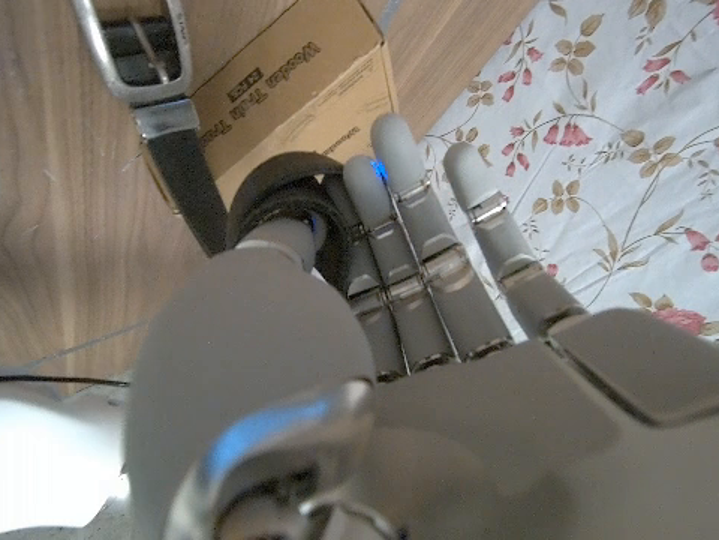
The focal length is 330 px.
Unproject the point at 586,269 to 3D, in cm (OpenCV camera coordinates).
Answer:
(33.6, 0.0, 48.5)

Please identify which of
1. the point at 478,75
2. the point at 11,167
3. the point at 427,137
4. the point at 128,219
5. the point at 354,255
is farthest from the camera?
the point at 427,137

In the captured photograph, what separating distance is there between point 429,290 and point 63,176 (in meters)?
0.318

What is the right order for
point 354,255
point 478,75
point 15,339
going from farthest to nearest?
point 478,75, point 15,339, point 354,255

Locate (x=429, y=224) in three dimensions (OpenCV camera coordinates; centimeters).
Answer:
(2.4, -1.4, 11.5)

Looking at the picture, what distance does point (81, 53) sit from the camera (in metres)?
0.216

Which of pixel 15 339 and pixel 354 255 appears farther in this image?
pixel 15 339

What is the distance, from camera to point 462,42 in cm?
43.3

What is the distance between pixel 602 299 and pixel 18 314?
2.435 feet

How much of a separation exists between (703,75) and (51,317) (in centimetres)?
79.5

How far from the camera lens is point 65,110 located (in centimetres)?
23.8

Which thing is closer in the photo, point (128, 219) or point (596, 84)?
point (128, 219)

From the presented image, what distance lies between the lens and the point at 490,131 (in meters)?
0.530

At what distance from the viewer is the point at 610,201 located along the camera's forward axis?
0.448 m

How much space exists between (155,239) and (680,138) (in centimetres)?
63.0

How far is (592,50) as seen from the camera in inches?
16.73

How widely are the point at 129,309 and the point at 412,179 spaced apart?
539 millimetres

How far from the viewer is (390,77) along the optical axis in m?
0.290

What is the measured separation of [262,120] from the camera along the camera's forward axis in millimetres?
267

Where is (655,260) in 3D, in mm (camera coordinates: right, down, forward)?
(388, -11, 429)

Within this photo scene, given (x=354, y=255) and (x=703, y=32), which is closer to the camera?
(x=354, y=255)

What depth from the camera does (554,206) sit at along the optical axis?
49.3cm

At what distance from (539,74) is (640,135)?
148 mm
